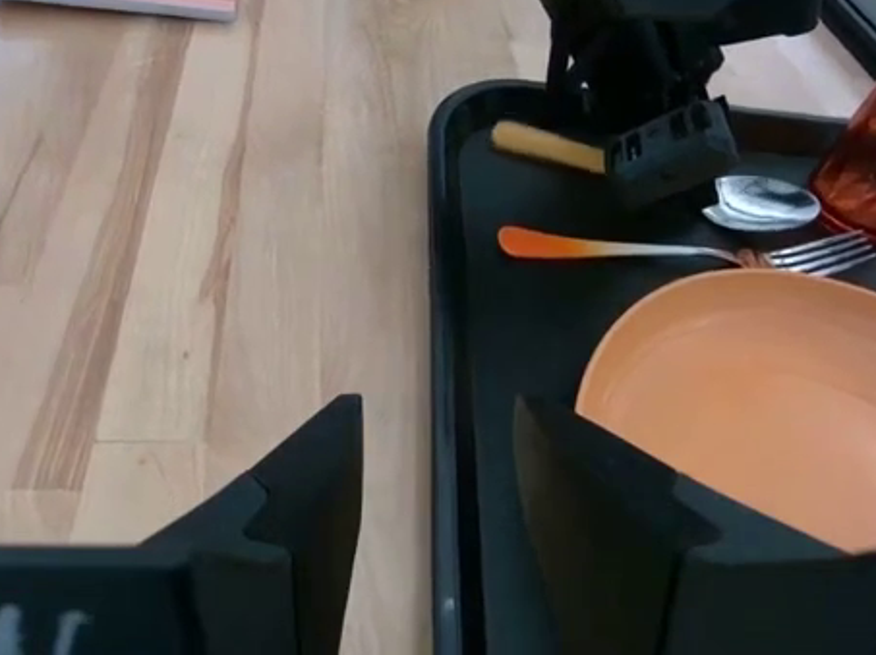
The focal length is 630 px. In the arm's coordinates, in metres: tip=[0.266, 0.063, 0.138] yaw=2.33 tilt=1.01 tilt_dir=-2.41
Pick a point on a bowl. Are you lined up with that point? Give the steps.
Bowl: at (809, 404)
Spot straight below the gripper: (388, 610)
Error right in the image ≈ 0.200 m
Error up in the image ≈ 0.093 m
Image right, in the arm's axes = (cos(yaw), sin(yaw)) = (cos(2.33), sin(2.33)) = (-0.688, 0.725)
Image up, in the arm's axes = (-sin(yaw), cos(yaw)) = (-0.725, -0.688)
Move = error right × image right + error up × image up = 0.200 × (-0.688, 0.725) + 0.093 × (-0.725, -0.688) = (-0.205, 0.081) m
Target = tip + move = (0.266, 0.063) + (-0.205, 0.081) = (0.061, 0.144) m
Distance to move = √((-0.205)² + 0.081²) = 0.220 m
Lined up (within 0.02 m)? 0.220 ≥ 0.02, so no
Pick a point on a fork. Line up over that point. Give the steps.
Fork: at (586, 248)
Spot straight below the gripper: (388, 610)
Error right in the image ≈ 0.109 m
Error up in the image ≈ 0.185 m
Image right, in the arm's axes = (cos(yaw), sin(yaw)) = (cos(2.33), sin(2.33)) = (-0.688, 0.725)
Image up, in the arm's axes = (-sin(yaw), cos(yaw)) = (-0.725, -0.688)
Move = error right × image right + error up × image up = 0.109 × (-0.688, 0.725) + 0.185 × (-0.725, -0.688) = (-0.209, -0.048) m
Target = tip + move = (0.266, 0.063) + (-0.209, -0.048) = (0.057, 0.015) m
Distance to move = √((-0.209)² + (-0.048)²) = 0.214 m
Already lined up (within 0.02 m)? 0.214 ≥ 0.02, so no
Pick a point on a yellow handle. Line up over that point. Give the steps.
Yellow handle: at (548, 143)
Spot straight below the gripper: (388, 610)
Error right in the image ≈ 0.097 m
Error up in the image ≈ 0.261 m
Image right, in the arm's axes = (cos(yaw), sin(yaw)) = (cos(2.33), sin(2.33)) = (-0.688, 0.725)
Image up, in the arm's axes = (-sin(yaw), cos(yaw)) = (-0.725, -0.688)
Move = error right × image right + error up × image up = 0.097 × (-0.688, 0.725) + 0.261 × (-0.725, -0.688) = (-0.256, -0.109) m
Target = tip + move = (0.266, 0.063) + (-0.256, -0.109) = (0.010, -0.046) m
Distance to move = √((-0.256)² + (-0.109)²) = 0.278 m
Already lined up (within 0.02 m)? 0.278 ≥ 0.02, so no
